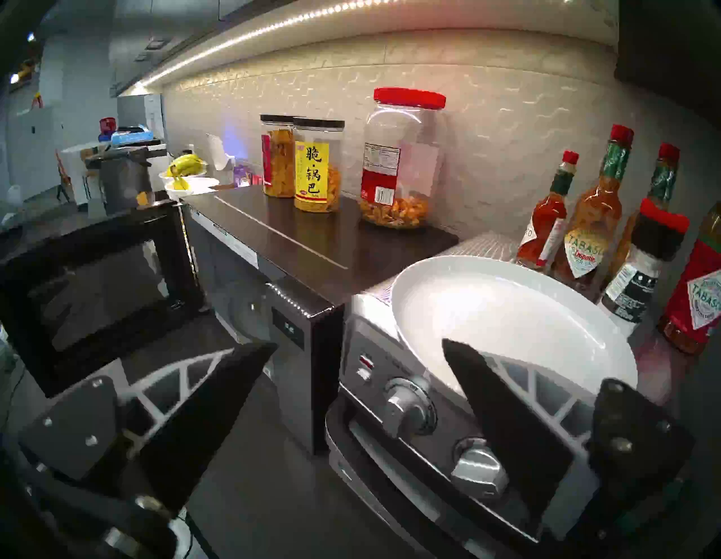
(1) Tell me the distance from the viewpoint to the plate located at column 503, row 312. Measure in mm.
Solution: 227 mm.
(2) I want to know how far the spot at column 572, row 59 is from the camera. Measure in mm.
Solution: 312 mm.
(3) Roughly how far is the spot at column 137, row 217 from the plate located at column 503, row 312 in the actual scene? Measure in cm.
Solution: 64 cm.
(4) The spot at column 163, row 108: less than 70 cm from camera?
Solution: No.
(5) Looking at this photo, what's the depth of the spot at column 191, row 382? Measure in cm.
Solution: 7 cm.
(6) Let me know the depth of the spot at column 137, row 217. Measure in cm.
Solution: 49 cm.
